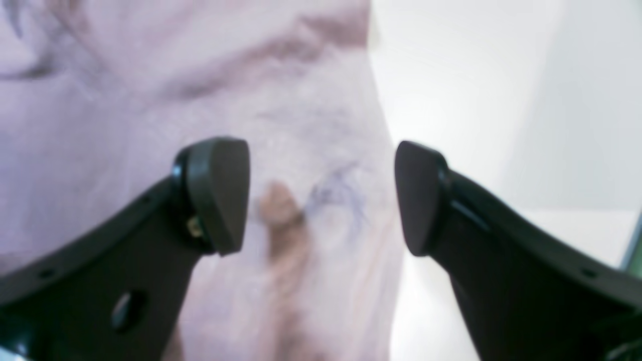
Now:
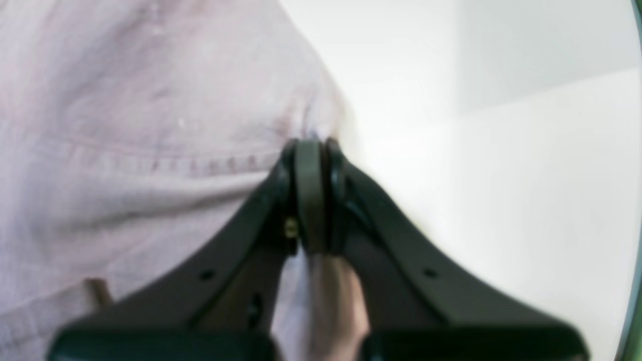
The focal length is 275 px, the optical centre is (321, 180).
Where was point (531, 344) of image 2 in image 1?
on the gripper
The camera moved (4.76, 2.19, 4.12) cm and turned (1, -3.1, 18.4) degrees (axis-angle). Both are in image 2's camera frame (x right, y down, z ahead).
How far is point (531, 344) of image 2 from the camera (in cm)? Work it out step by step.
In image 1: it moves with the camera, so can't triangulate
Depth ≈ 3.7 cm
